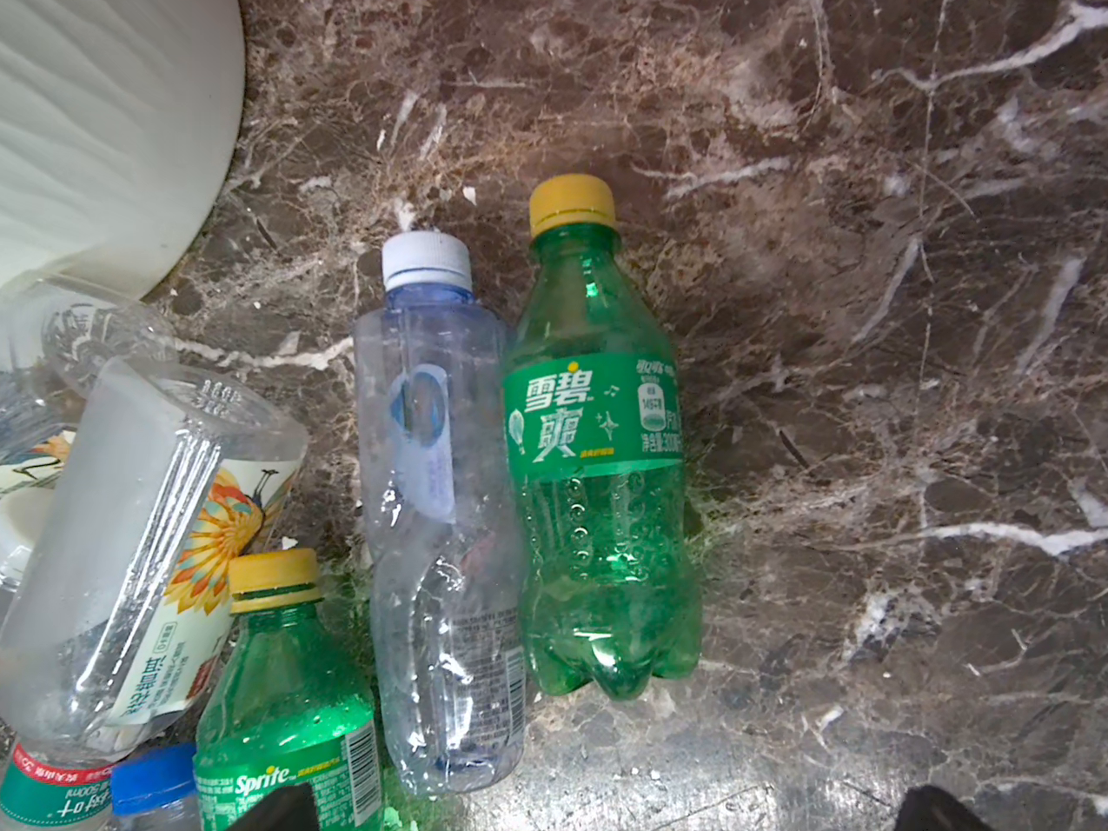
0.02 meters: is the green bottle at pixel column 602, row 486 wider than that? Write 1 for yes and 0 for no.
1

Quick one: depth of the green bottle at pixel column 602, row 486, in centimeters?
I'd say 17.8 centimeters.

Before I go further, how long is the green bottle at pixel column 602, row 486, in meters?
I make the green bottle at pixel column 602, row 486 about 0.159 meters.

